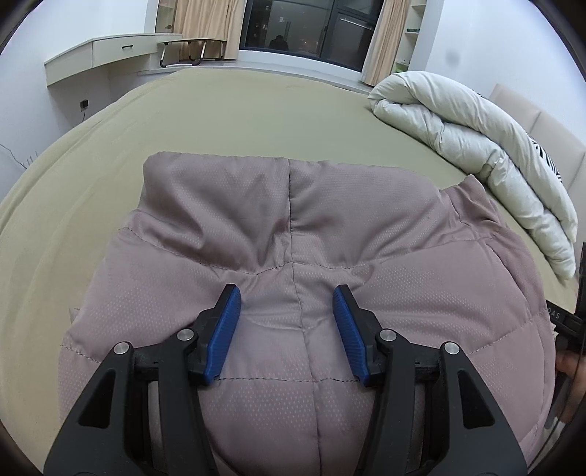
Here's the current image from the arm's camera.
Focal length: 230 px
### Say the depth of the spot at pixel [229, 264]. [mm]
141 mm.

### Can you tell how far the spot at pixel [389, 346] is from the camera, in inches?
2.7 in.

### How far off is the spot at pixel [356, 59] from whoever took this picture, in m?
2.215 m.

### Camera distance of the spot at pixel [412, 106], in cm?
64.1 cm.

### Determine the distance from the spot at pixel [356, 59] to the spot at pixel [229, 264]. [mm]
3292 mm.

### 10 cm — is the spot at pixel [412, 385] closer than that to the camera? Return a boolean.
True

